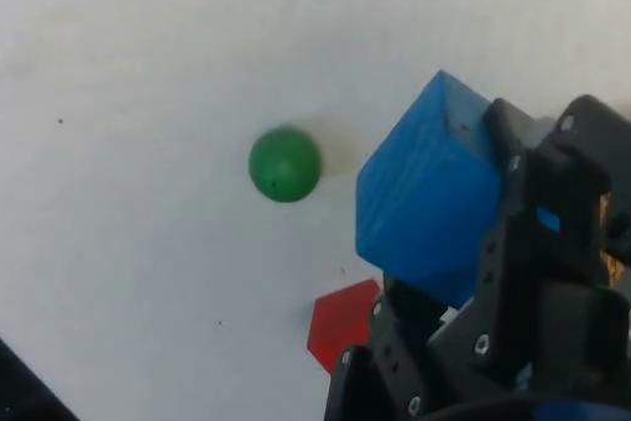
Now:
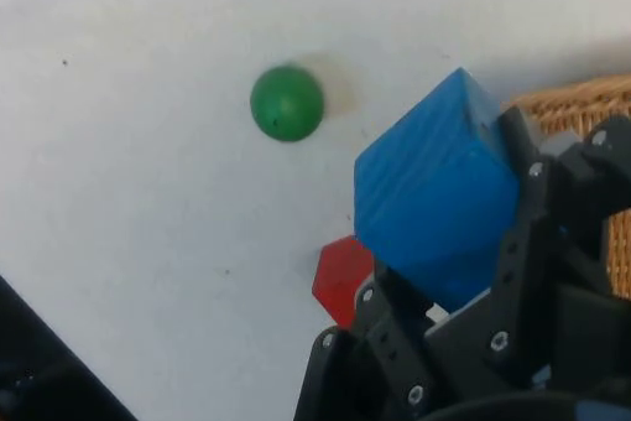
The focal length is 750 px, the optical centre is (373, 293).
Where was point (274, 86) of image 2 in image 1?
[272, 148]
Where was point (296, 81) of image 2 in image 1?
[293, 143]
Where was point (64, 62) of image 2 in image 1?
[60, 121]
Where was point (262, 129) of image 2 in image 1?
[261, 191]
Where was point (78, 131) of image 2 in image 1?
[72, 188]
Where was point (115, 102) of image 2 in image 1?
[111, 160]
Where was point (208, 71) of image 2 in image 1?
[206, 131]
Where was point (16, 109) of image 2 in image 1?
[10, 166]
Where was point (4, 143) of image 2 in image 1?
out of view
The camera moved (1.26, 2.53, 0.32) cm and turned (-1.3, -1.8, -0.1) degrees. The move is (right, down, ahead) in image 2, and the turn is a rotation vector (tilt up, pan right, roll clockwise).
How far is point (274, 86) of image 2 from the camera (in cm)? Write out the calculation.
In image 1: (272, 148)
Lens distortion: small
Corrected for the turn = (272, 148) rotated by (1.3, 1.8, 0.1) degrees = (296, 131)
Shift in y = 131 - 86 = 45 px
Pixels from centre = 131 - 293 = -162 px
Depth = (focal length × move down - pixels from centre × move ahead) / shift = (750 × 2.53 - (-162) × 0.32) / 45 = (1897.5 - (-51.84)) / 45 = 1949.34 / 45 = 43.3 cm
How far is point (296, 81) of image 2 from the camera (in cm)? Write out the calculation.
In image 1: (293, 143)
Lens distortion: small
Corrected for the turn = (293, 143) rotated by (1.3, 1.8, 0.1) degrees = (317, 126)
Shift in y = 126 - 81 = 45 px
Pixels from centre = 126 - 293 = -167 px
Depth = (focal length × move down - pixels from centre × move ahead) / shift = (750 × 2.53 - (-167) × 0.32) / 45 = (1897.5 - (-53.44)) / 45 = 1950.94 / 45 = 43.4 cm
